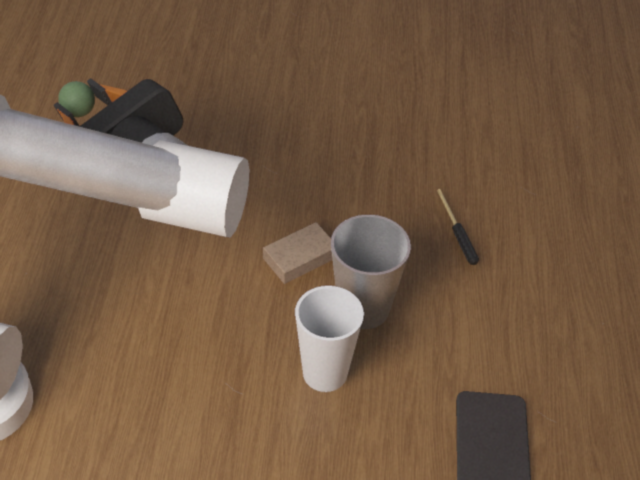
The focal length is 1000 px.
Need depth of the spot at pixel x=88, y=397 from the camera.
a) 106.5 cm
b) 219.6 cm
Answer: a
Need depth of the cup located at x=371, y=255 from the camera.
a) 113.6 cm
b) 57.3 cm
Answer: a
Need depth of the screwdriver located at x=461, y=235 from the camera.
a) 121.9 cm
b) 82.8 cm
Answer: a
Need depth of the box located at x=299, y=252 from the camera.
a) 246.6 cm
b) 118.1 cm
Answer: b
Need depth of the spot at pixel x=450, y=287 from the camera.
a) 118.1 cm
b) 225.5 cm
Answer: a
